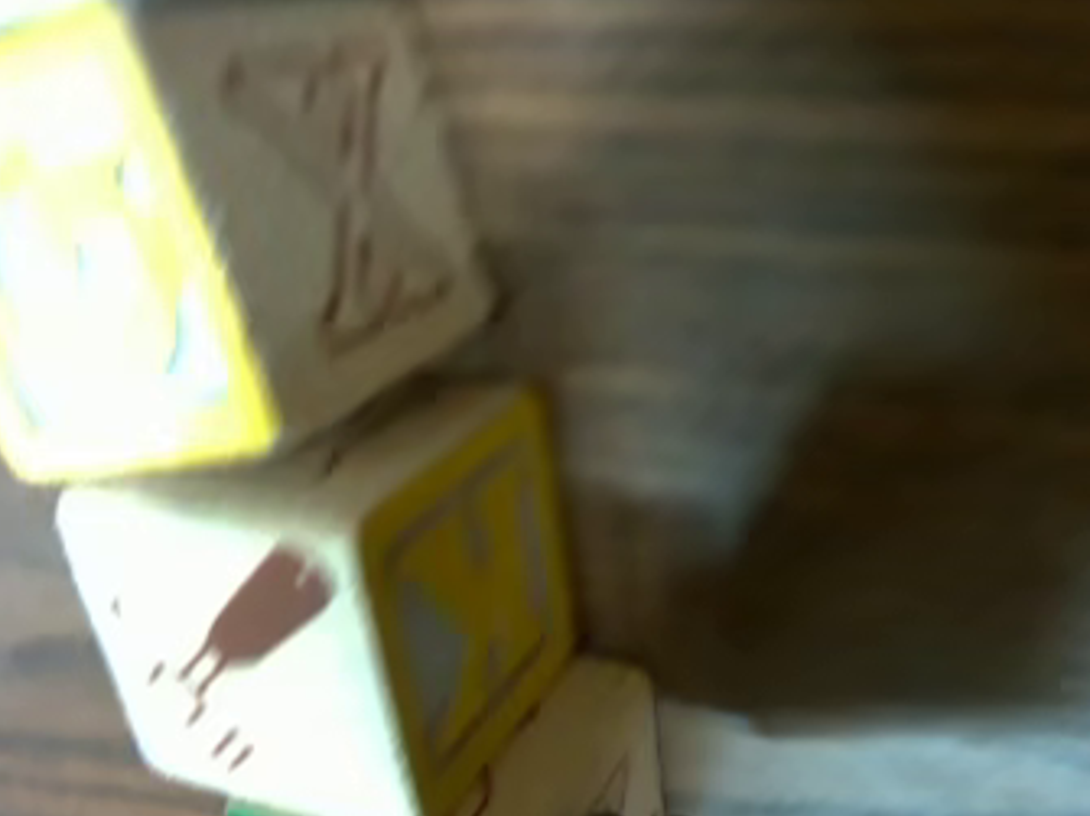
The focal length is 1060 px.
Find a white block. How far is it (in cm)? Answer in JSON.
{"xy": [330, 609], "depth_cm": 7.9}
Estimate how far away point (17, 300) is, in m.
0.076
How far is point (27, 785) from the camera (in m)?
0.170
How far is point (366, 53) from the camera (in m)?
0.081
